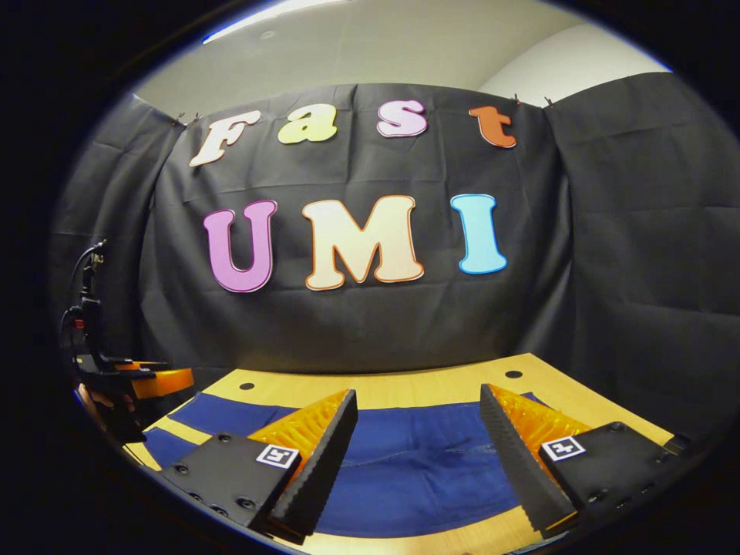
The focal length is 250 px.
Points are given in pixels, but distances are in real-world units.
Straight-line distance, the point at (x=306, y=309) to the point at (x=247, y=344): two hundred forty-two millimetres.
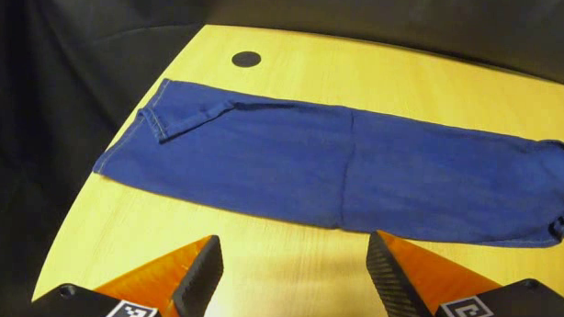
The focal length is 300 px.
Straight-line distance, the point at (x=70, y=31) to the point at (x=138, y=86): two hundred sixty-eight millimetres.
